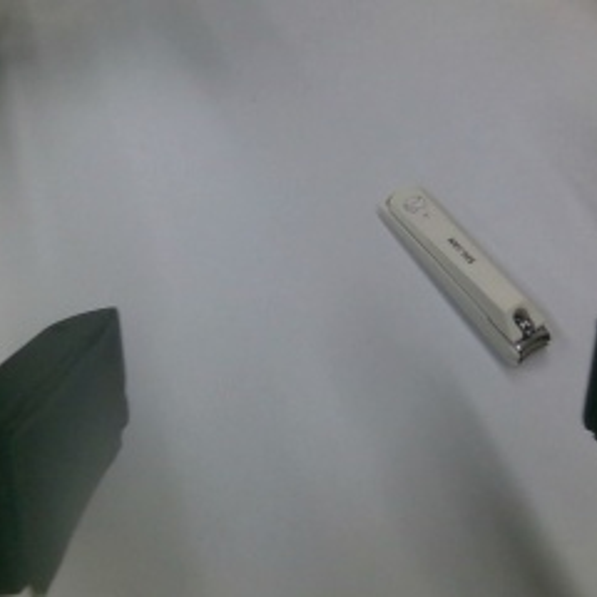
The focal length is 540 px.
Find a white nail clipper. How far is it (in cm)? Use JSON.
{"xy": [501, 314], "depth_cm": 15.2}
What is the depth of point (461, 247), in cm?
16.7
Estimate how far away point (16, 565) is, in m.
0.06
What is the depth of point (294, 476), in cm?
15.4
